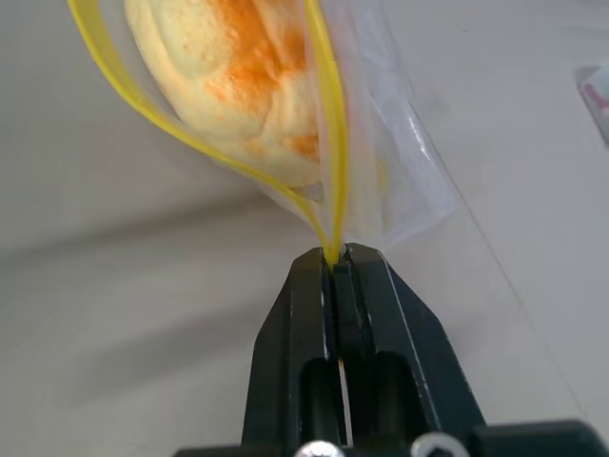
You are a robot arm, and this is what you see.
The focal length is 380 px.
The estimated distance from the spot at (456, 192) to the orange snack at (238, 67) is 11.1 cm.
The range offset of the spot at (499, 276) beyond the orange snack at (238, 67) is 5.5 cm.
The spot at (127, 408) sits 9.7 cm from the camera.
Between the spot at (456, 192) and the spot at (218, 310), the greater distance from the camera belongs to the spot at (456, 192).
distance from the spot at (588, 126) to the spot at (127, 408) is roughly 29.1 cm
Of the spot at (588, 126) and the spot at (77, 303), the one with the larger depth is the spot at (588, 126).
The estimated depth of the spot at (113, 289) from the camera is 10.7 cm.
